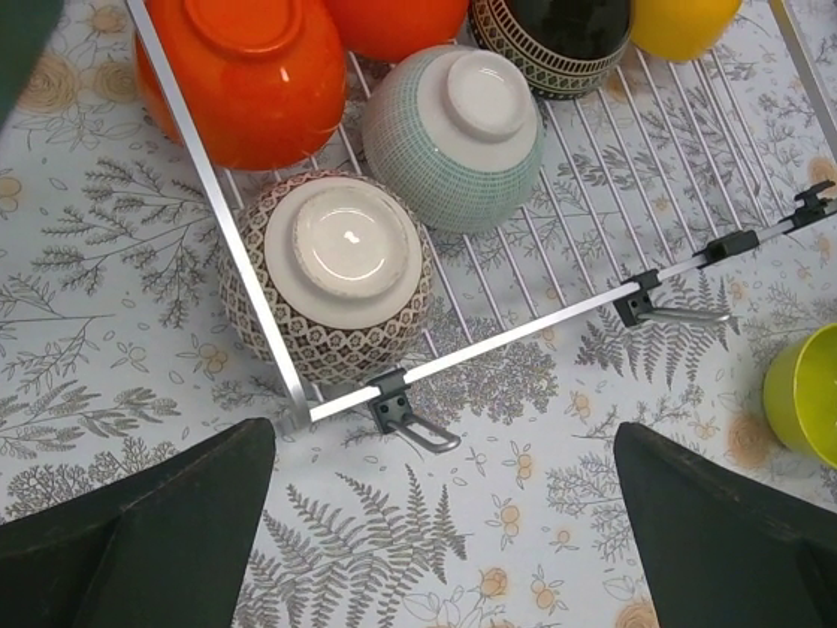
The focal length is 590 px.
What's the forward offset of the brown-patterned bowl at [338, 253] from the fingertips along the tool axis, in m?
Estimated 0.124 meters.

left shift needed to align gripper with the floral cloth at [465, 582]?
no

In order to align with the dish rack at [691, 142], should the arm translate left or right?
Right.

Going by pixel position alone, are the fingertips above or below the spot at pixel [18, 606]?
The fingertips appear above the spot at pixel [18, 606] in the photo.

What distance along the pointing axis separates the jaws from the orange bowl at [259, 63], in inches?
Roughly 7.8 inches ahead of the tips.

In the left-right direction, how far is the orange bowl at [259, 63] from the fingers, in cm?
That's 8.8 centimeters left.

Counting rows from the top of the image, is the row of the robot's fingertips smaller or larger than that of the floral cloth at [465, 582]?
The row number is smaller for the robot's fingertips.

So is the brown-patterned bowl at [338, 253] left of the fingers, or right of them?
Hmm, left.

